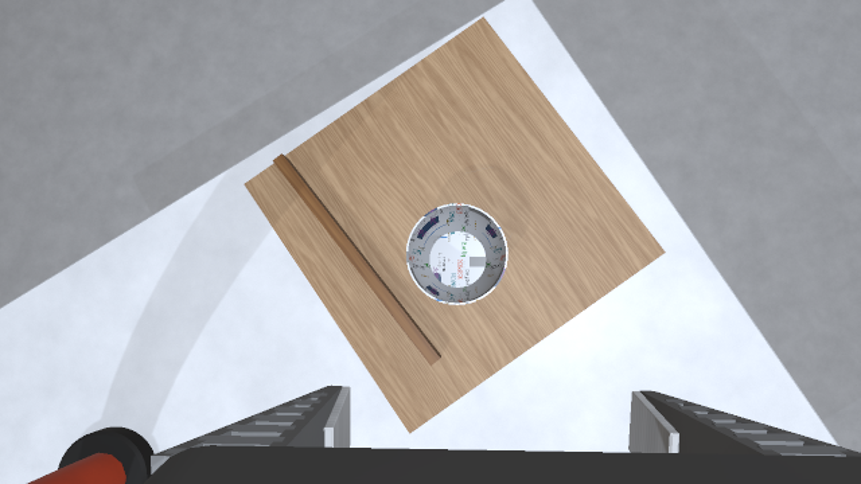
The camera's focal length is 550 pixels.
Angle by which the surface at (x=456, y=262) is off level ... 0 degrees
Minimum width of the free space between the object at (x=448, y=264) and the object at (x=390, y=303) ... 3.3 cm
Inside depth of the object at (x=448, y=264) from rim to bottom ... 6.2 cm
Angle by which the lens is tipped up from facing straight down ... 7 degrees
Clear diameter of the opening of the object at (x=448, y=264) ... 8.5 cm
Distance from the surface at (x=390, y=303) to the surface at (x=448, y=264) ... 6.9 cm
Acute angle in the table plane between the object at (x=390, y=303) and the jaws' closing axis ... 51 degrees
